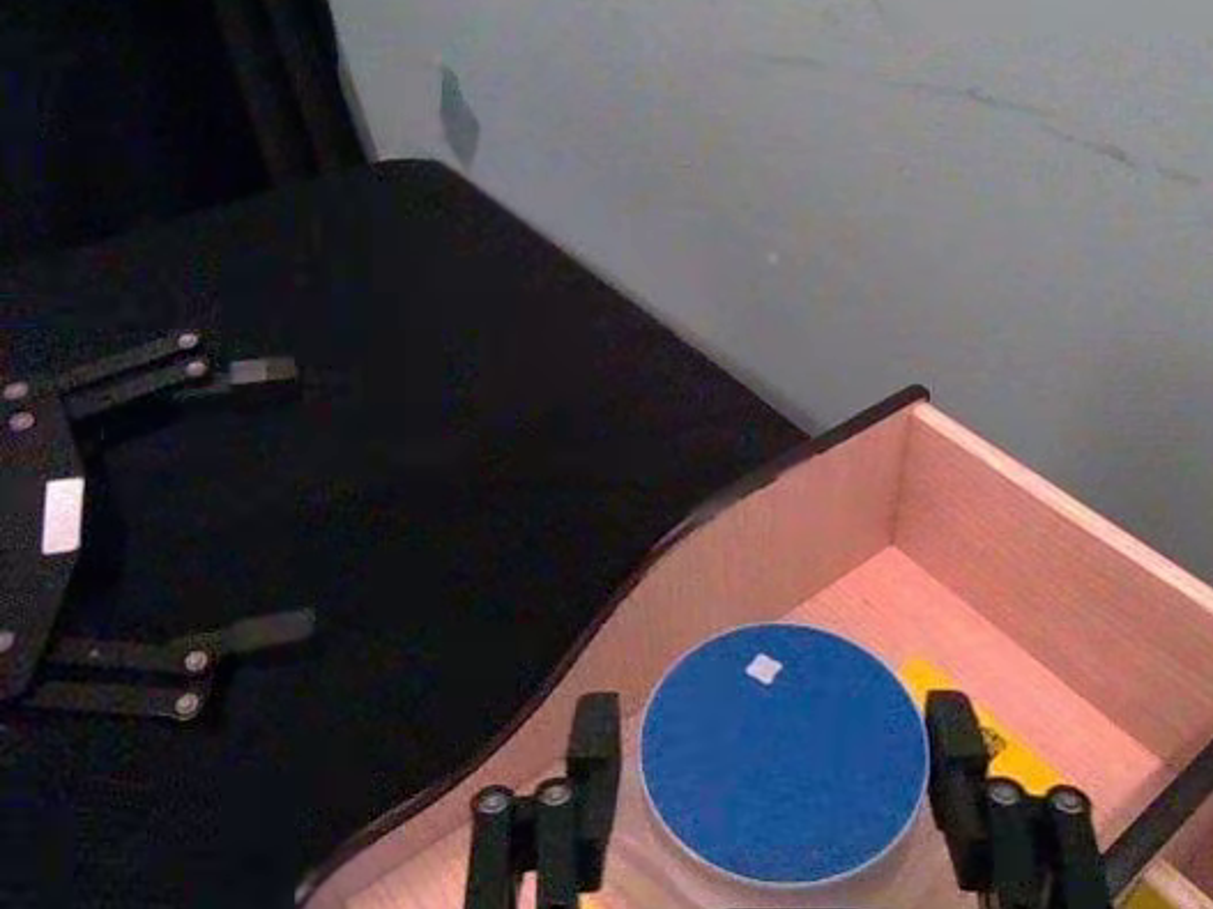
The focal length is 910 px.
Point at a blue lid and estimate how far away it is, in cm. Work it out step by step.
Location: (786, 751)
Edges: (641, 753), (926, 753)
Size in pixels = 926 - 641 = 285 px
Physical size ≈ 4.5 cm
Depth = focal length * physical size / size in pixels = 910 * 4.5 / 285 = 14.4 cm
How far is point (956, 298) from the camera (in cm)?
34.0
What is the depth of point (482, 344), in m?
0.513
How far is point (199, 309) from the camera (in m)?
0.547
